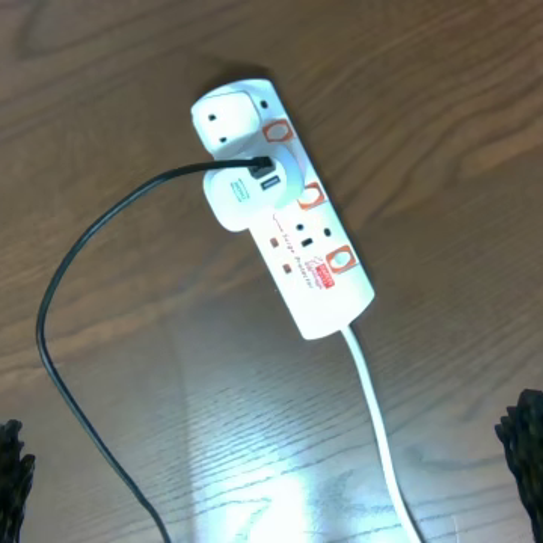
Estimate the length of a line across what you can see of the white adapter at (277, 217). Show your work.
True size: about 20.5 cm
Edge pixels: (214, 91), (335, 333)
Size in pixels = sqrt((335 - 214)^2 + (333 - 91)^2) = 271 px
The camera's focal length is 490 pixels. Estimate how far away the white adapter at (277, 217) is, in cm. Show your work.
Depth = focal length * true size / size in pixels = 490 * 20.5 / 271 = 37.1 cm
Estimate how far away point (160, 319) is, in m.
0.414
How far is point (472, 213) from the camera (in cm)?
38.4
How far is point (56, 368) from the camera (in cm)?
42.6
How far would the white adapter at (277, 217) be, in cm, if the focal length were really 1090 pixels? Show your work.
Depth = focal length * true size / size in pixels = 1090 * 20.5 / 271 = 82.5 cm
